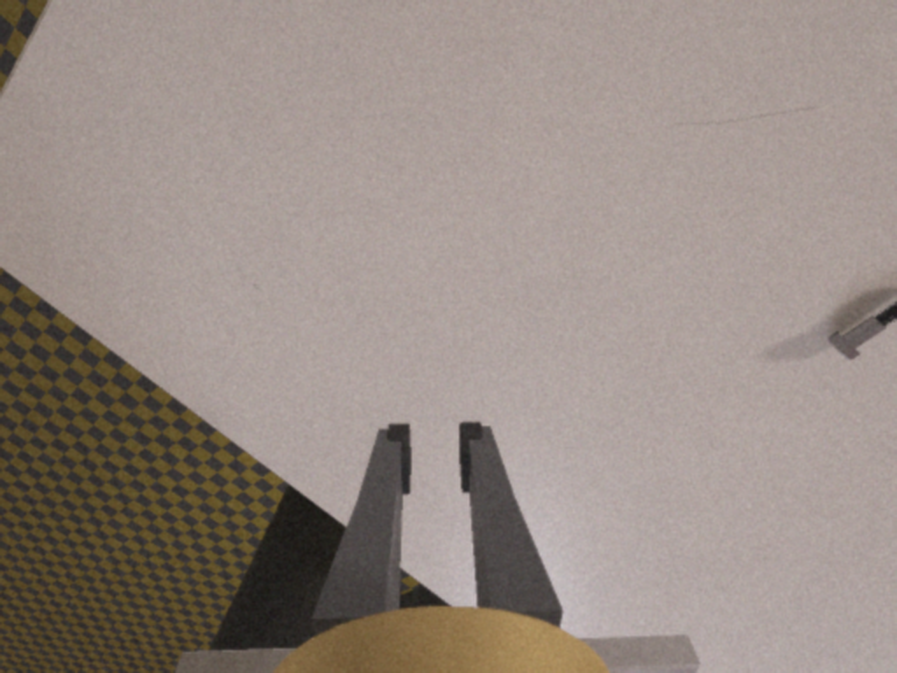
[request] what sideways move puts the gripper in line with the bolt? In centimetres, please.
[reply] right 14.3 cm
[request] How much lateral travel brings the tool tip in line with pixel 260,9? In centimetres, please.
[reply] left 4.8 cm
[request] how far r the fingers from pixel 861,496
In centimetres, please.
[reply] 19.2 cm
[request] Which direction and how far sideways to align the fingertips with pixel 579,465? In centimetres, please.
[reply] right 6.2 cm
